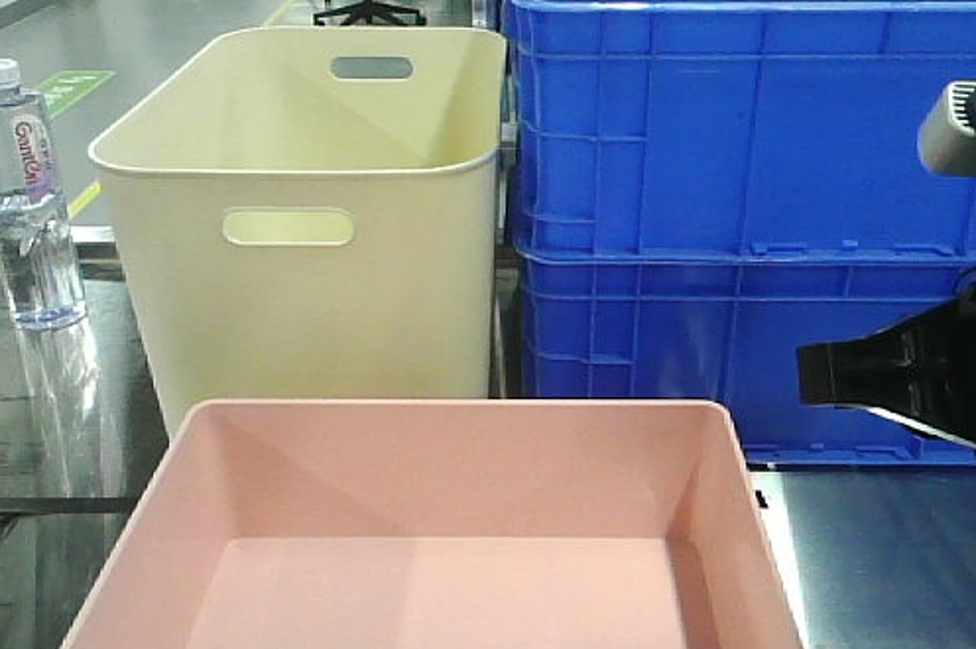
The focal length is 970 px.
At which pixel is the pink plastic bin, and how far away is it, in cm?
(465, 577), 58.9 cm
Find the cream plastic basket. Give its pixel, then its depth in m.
(292, 219), 0.947 m
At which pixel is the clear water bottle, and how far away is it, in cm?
(14, 132), 79.0 cm
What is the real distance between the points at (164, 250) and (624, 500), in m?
0.32
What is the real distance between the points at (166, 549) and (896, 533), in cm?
45.1
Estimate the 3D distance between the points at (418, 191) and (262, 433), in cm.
17.6
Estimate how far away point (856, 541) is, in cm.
62.3
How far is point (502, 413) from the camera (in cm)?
58.4
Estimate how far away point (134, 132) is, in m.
0.66
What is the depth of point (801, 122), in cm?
58.0
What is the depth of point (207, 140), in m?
0.80
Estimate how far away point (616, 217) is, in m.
0.61
